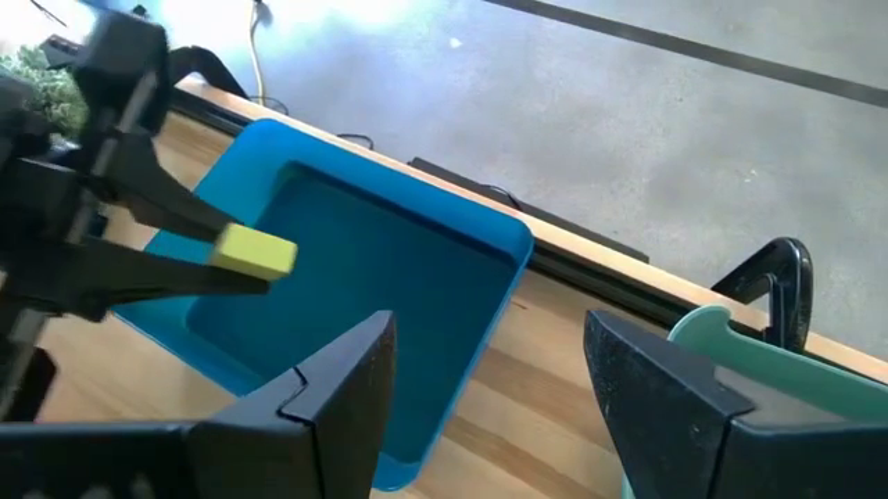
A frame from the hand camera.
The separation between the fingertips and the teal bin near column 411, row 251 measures 10.7 inches.
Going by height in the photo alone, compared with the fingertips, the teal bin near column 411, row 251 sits higher.
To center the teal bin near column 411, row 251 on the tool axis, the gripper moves 1.7 inches left and 3.0 inches down.
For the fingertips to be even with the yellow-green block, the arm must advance 3.9 inches.
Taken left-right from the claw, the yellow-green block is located 4.1 inches left.
